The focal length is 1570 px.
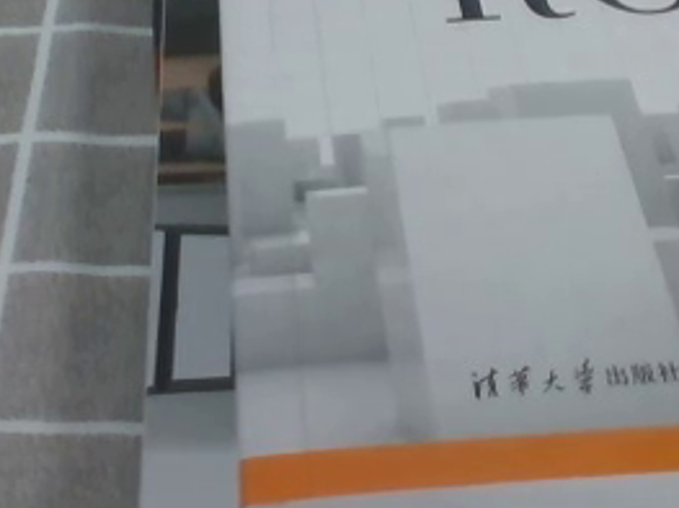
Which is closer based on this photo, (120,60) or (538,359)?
(538,359)

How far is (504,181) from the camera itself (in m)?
0.232

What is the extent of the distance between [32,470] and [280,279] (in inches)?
2.76

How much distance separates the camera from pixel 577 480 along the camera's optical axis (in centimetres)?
19.7

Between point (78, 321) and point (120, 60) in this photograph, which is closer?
point (78, 321)

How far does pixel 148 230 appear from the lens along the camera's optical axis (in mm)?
307

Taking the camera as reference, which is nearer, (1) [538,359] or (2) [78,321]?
(1) [538,359]

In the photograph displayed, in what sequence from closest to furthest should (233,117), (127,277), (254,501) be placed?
1. (254,501)
2. (233,117)
3. (127,277)

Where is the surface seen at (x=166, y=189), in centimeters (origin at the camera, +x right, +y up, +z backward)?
(-3.1, 1.2, -28.0)

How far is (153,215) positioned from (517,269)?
86mm

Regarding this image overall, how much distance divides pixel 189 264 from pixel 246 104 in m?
0.036

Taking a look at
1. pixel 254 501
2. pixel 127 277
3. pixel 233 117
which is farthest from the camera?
pixel 127 277

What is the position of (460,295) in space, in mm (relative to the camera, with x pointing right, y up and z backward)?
(17, -6, -217)

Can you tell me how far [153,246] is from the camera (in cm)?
27.5

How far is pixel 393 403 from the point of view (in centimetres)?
20.5

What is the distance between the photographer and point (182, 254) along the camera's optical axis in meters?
0.273

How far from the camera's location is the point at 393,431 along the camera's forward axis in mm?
202

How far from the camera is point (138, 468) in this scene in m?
0.264

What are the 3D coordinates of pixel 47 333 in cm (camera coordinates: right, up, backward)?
(-5.3, -1.5, -28.9)

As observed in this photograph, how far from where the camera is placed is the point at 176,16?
0.982 feet

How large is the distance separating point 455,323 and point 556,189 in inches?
1.20

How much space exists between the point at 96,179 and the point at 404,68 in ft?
0.293

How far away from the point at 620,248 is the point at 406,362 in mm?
37
